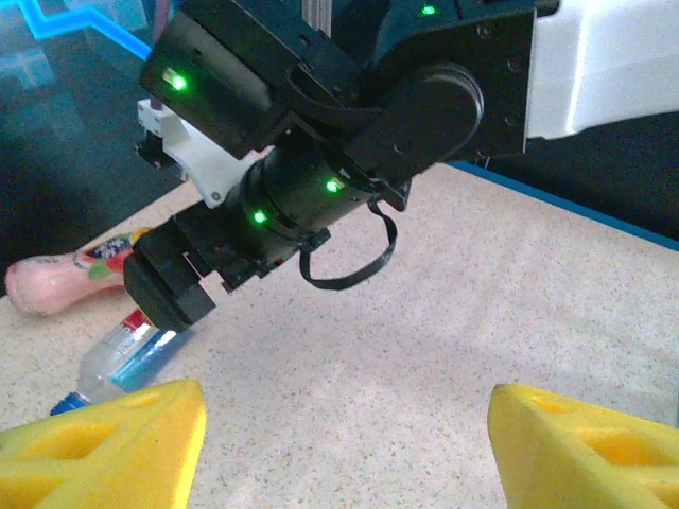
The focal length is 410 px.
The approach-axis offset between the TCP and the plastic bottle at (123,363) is 223 millimetres.
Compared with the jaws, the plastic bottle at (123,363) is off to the left.
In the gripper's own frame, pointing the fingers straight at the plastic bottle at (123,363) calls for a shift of 207 millimetres left and 192 millimetres down.
